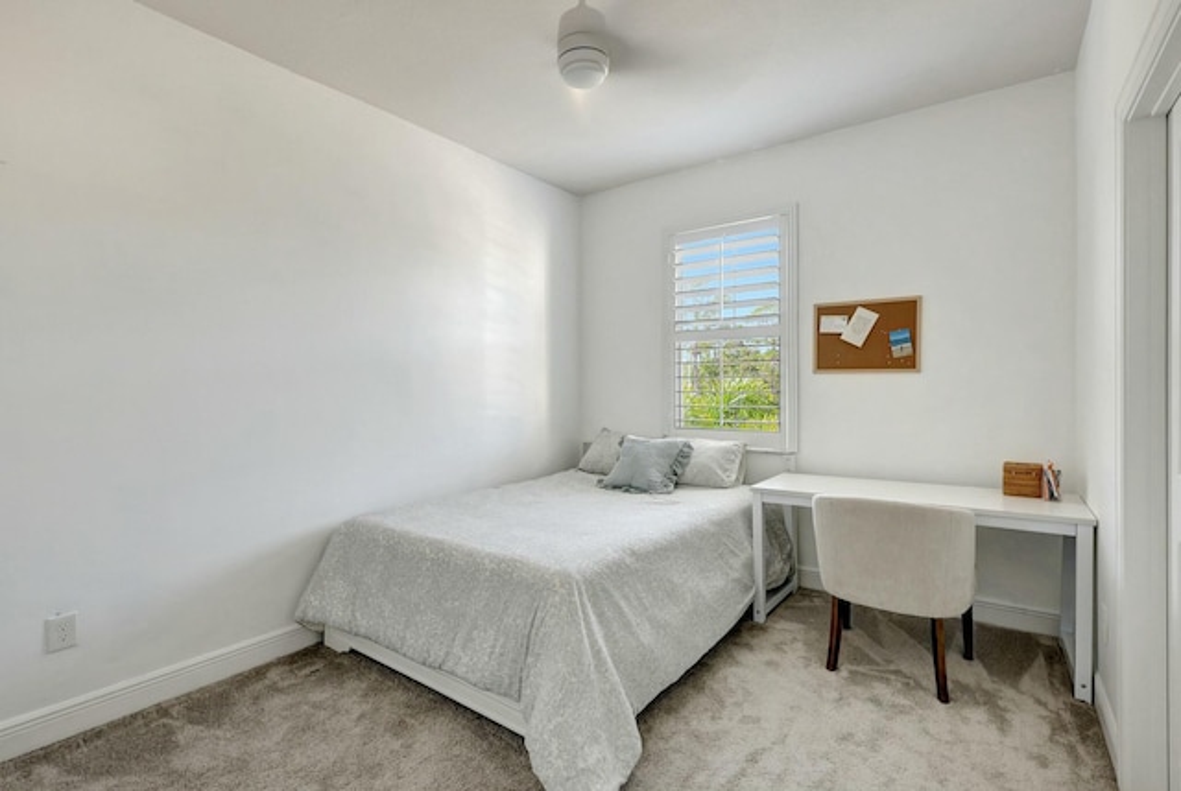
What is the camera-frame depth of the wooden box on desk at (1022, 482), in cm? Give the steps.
Edges: (1002, 479), (1043, 479)
Physical size across the view ≈ 17.7 cm
Apparent size = 1043 − 1002 = 41 px
Focal length ≈ 600 px
Distance from the camera = focal length × physical size / apparent size = 600 × 17.7 / 41 = 259.0 cm
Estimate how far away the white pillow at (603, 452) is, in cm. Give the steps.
Edges: (612, 429), (591, 474)
Physical size across the view ≈ 31.6 cm
Apparent size = √((612 − 591)² + (474 − 429)²) = 50 px
Distance from the camera = focal length × physical size / apparent size = 600 × 31.6 / 50 = 379.2 cm
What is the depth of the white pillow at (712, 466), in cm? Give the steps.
Edges: (682, 471), (744, 470)
Physical size across the view ≈ 35.2 cm
Apparent size = √((744 − 682)² + (471 − 470)²) = 62 px
Distance from the camera = focal length × physical size / apparent size = 600 × 35.2 / 62 = 340.6 cm
